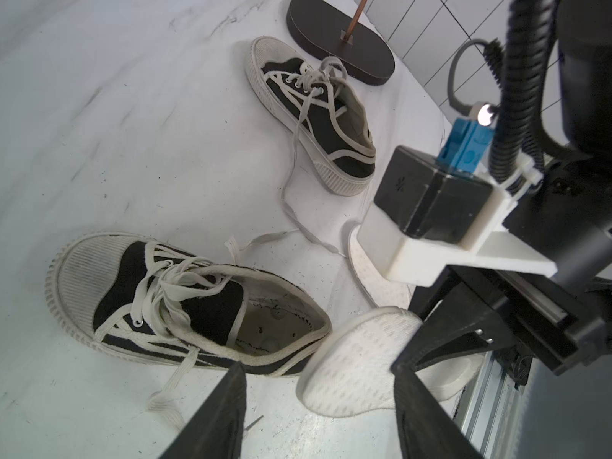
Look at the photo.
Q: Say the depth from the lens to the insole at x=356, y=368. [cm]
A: 14.2 cm.
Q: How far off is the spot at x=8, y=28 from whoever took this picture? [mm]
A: 269 mm.
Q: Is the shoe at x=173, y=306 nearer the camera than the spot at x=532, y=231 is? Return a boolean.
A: False
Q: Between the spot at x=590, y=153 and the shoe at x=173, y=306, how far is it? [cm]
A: 26.0 cm.
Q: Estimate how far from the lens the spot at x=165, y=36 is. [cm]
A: 33.7 cm.
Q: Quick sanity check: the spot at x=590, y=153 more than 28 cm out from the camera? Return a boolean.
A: False
